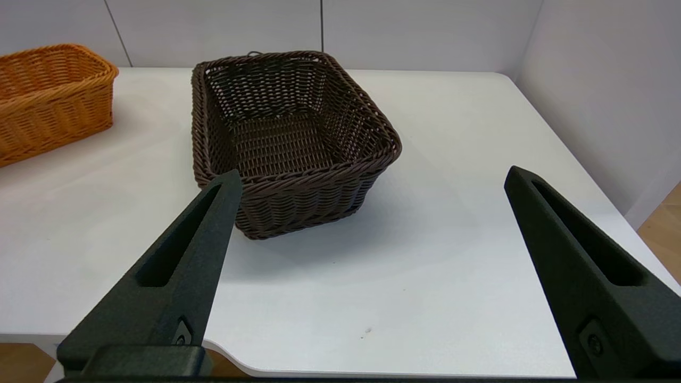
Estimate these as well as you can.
Query: Find the true width of the dark brown basket near [289, 124]. A rough figure will do. Tell me briefly.
Result: 21cm wide.
Query: What's the depth of the dark brown basket near [289, 124] in this frame? A rough figure will do. Tell me briefly.
Result: Approximately 54cm.
